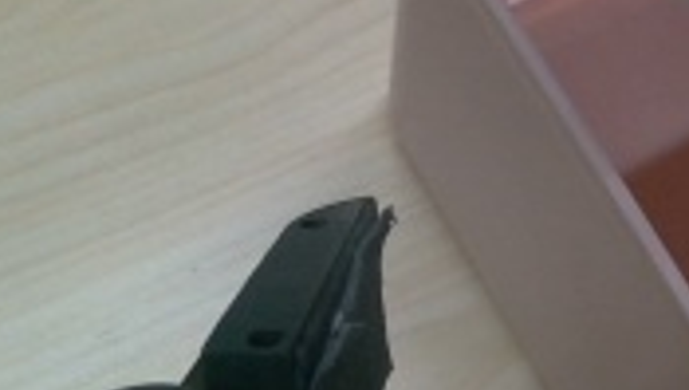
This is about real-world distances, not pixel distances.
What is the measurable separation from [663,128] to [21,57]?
0.204 m

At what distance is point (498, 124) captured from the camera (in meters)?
0.176

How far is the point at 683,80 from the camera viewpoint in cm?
28.1

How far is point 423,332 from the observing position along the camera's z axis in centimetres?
25.7

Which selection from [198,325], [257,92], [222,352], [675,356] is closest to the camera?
[222,352]

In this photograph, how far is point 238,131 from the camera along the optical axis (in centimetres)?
27.5

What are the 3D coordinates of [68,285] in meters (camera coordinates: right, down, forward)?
(-0.076, 0.026, 0.260)

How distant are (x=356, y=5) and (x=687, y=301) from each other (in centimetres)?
18.3

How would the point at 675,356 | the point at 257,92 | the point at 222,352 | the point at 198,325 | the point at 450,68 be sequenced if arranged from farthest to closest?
the point at 257,92, the point at 198,325, the point at 450,68, the point at 675,356, the point at 222,352

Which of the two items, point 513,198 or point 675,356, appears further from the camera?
point 513,198

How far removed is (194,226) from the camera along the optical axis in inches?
10.46

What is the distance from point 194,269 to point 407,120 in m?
0.076

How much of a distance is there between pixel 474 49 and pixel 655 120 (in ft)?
0.441

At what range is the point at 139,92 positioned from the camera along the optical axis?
0.912 feet

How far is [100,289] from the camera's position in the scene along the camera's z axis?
0.260 m

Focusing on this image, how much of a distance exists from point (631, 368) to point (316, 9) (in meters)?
0.166

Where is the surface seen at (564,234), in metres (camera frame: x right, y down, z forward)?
(0.045, 0.008, 0.171)

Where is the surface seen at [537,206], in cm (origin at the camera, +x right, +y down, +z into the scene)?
(4.1, 0.3, 17.8)

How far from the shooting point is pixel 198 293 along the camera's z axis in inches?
10.22

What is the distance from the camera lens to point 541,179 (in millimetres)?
168

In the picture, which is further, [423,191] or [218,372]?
[423,191]

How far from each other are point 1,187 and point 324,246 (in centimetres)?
19.9
